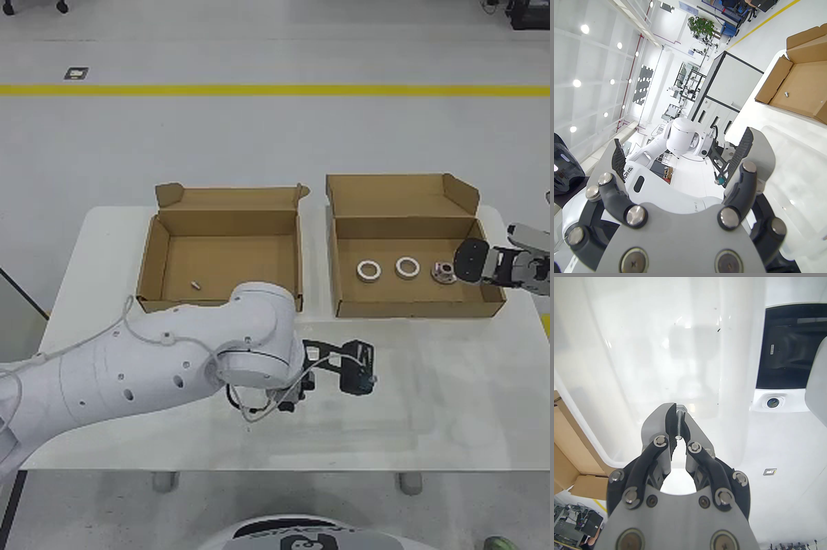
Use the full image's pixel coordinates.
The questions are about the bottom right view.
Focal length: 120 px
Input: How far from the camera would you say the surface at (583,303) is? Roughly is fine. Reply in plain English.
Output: About 15cm.
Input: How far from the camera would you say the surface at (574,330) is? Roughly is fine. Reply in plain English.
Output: About 16cm.
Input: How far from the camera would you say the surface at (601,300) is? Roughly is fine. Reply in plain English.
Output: About 15cm.
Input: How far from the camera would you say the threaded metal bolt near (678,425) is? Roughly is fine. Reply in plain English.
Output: About 13cm.
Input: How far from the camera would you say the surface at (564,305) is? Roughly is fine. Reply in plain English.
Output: About 15cm.
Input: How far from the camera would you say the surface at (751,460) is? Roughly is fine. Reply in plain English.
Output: About 107cm.
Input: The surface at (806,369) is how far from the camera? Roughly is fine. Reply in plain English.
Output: 54cm or so.
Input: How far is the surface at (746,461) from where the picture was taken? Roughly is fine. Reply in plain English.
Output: Its depth is about 107cm.
